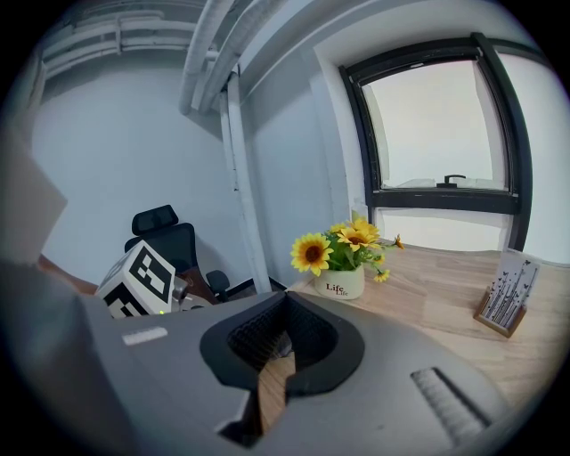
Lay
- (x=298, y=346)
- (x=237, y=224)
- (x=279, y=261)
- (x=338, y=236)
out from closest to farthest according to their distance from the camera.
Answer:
1. (x=298, y=346)
2. (x=338, y=236)
3. (x=279, y=261)
4. (x=237, y=224)

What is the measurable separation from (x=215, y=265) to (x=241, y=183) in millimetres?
880

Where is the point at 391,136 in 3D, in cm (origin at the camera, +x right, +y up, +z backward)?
(61.4, 51.6, -58.1)

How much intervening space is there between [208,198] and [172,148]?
0.590 meters

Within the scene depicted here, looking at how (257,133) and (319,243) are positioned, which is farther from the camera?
(257,133)

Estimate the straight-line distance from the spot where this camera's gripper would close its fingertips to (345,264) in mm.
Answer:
202

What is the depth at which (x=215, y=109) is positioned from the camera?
1.027 meters

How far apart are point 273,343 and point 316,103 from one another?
83.0cm

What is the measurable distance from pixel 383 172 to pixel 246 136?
1.121 meters

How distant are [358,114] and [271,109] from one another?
58.0 centimetres

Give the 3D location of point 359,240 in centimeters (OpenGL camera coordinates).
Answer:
(15.3, -3.4, -26.1)

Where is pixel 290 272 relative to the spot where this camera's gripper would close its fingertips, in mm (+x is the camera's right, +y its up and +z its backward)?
(46, -362, -1032)

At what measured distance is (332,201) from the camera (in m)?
0.634

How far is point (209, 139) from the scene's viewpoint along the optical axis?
1083 millimetres

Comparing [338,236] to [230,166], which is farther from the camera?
[230,166]

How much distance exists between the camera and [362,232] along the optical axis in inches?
10.94

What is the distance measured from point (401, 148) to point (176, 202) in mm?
1693

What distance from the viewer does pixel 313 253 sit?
271mm

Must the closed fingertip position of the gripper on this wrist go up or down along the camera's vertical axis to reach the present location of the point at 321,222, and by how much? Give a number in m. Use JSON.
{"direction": "up", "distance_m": 0.068}

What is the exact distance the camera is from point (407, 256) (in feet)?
1.186

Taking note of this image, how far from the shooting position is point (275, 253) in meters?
1.232

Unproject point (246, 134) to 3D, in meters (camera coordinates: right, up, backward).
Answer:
(-0.359, 0.805, -1.045)

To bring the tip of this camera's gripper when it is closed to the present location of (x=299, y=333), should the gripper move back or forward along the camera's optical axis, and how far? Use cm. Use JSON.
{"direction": "back", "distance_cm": 2.8}

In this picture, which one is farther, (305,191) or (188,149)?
(188,149)

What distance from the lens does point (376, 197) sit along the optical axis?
0.707 m

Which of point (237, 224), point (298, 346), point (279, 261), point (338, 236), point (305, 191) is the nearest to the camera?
point (298, 346)

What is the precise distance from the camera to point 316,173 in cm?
67.8
